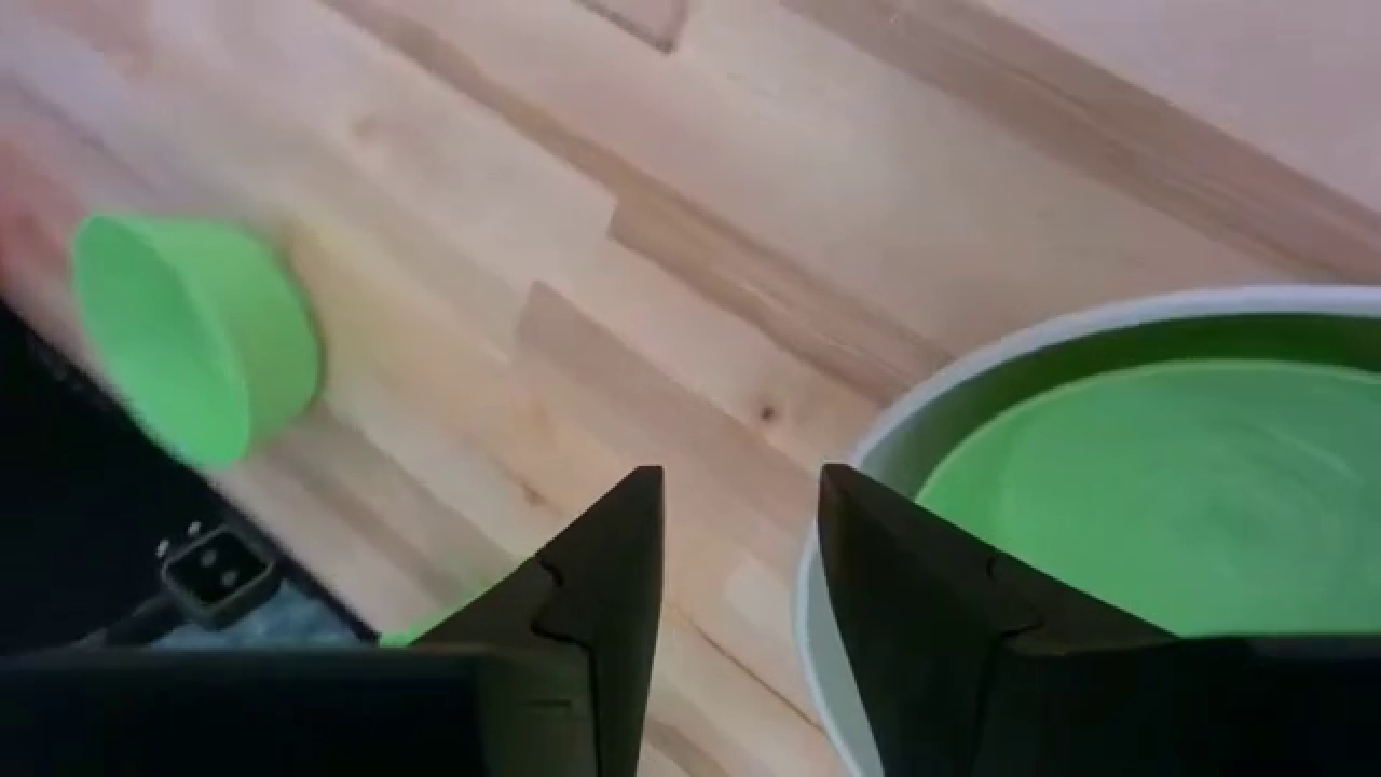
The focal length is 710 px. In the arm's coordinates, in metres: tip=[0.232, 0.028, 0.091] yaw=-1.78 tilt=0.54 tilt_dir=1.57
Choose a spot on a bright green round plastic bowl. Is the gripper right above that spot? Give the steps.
Bright green round plastic bowl: pixel (238, 355)
Going straight down, the gripper lands at: (918, 310)
Gap right in the image ≈ -0.242 m
Gap up in the image ≈ -0.047 m
Image right, in the arm's axes = (cos(yaw), sin(yaw)) = (cos(-1.78), sin(-1.78)) = (-0.208, -0.978)
Image up, in the arm's axes = (-sin(yaw), cos(yaw)) = (0.978, -0.208)
Move = gap right * image right + gap up * image up = -0.242 * (-0.208, -0.978) + (-0.047) * (0.978, -0.208) = (0.004, 0.246) m
Target = tip + move = (0.232, 0.028) + (0.004, 0.246) = (0.236, 0.274) m
Length of the move = sqrt(0.004^2 + 0.246^2) = 0.246 m
Lined up (within 0.02 m)? 0.246 >= 0.02, so no
